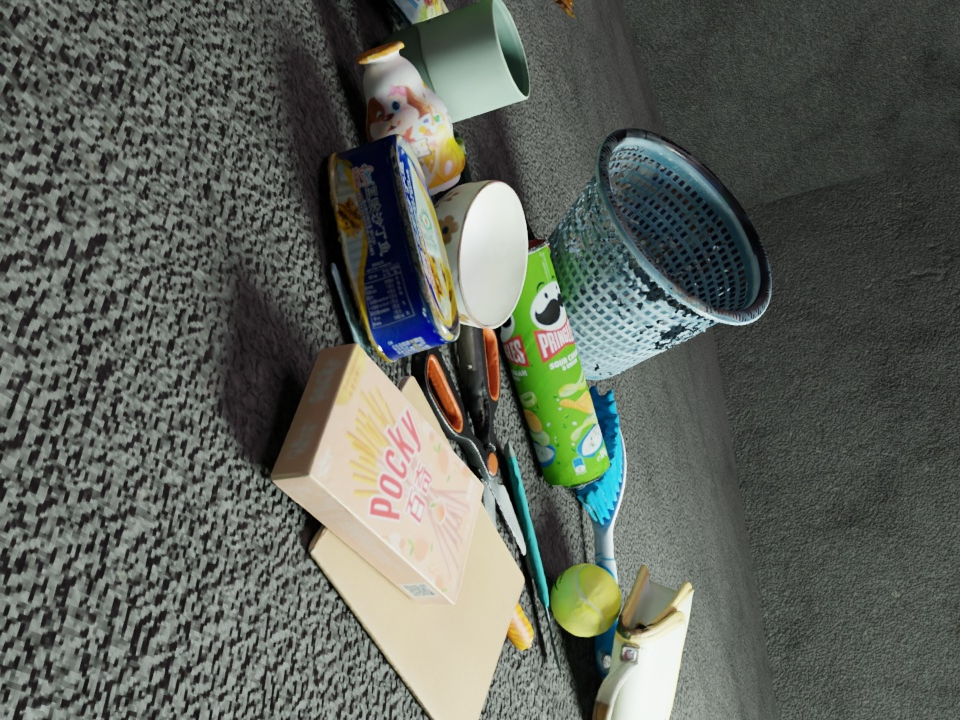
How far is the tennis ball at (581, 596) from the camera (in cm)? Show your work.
Edge pixels: (585, 562), (585, 637)
True size across the line of sight ~ 6.9 cm
Size in the image = 637 - 562 = 75 px
Focal length ~ 920 px
Distance from the camera = focal length * true size / size in the image = 920 * 6.9 / 75 = 84.6 cm
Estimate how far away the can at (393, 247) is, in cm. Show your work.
Edge pixels: (365, 145), (419, 353)
True size across the line of sight ~ 14.2 cm
Size in the image = sqrt((419 - 365)**2 + (353 - 145)**2) = 215 px
Distance from the camera = focal length * true size / size in the image = 920 * 14.2 / 215 = 60.8 cm
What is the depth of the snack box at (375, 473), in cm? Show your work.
Edge pixels: (324, 350), (452, 603)
True size across the line of sight ~ 16.3 cm
Size in the image = sqrt((452 - 324)**2 + (603 - 350)**2) = 284 px
Distance from the camera = focal length * true size / size in the image = 920 * 16.3 / 284 = 52.8 cm
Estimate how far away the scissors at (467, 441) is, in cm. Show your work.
Edge pixels: (475, 328), (522, 556)
True size across the line of sight ~ 18.4 cm
Size in the image = sqrt((522 - 475)**2 + (556 - 328)**2) = 233 px
Distance from the camera = focal length * true size / size in the image = 920 * 18.4 / 233 = 72.7 cm
